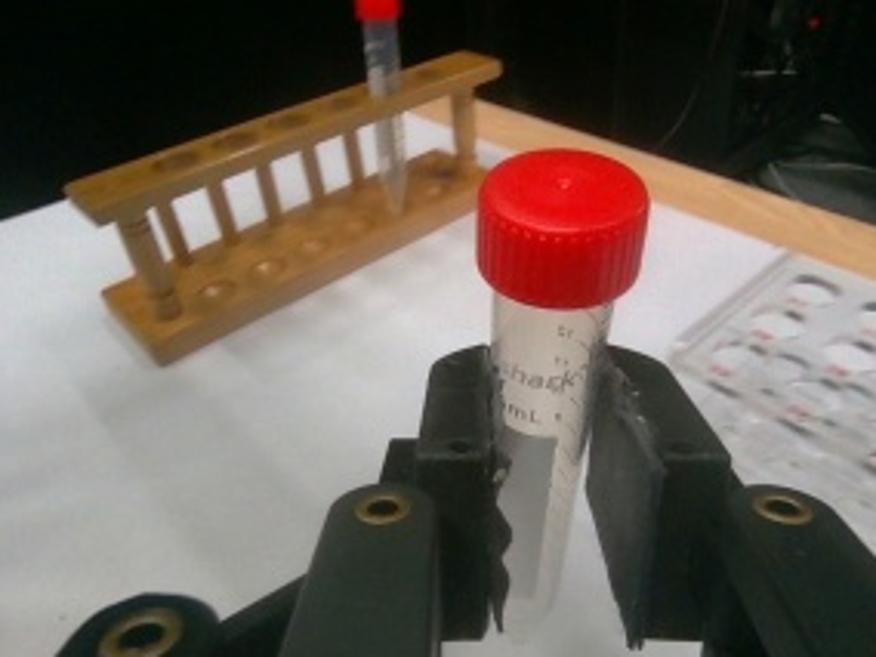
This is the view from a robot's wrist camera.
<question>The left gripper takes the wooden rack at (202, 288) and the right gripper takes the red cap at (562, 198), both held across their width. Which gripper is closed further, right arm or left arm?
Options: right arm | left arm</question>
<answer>right arm</answer>
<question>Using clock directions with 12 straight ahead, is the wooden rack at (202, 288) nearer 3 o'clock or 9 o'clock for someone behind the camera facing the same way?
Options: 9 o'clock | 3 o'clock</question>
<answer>9 o'clock</answer>
